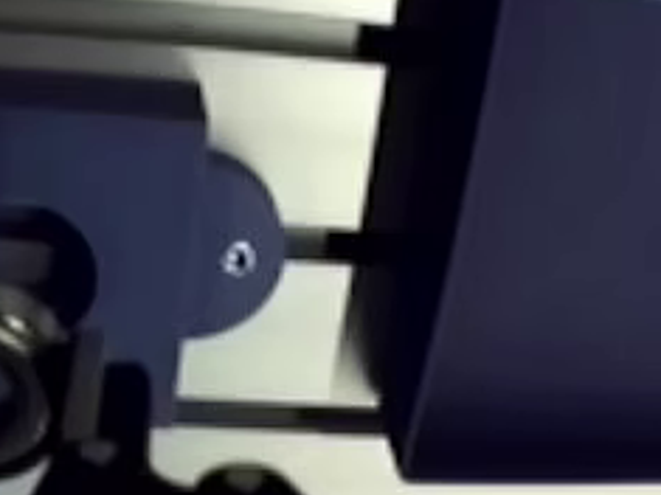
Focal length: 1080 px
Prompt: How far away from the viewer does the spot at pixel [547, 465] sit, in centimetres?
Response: 26.5cm

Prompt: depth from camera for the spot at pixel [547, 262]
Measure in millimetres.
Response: 261mm

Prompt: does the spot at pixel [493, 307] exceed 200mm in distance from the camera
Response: yes

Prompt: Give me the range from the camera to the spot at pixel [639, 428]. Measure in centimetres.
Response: 28.3cm

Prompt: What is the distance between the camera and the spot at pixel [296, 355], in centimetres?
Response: 26.8cm

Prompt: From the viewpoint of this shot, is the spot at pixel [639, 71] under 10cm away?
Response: no

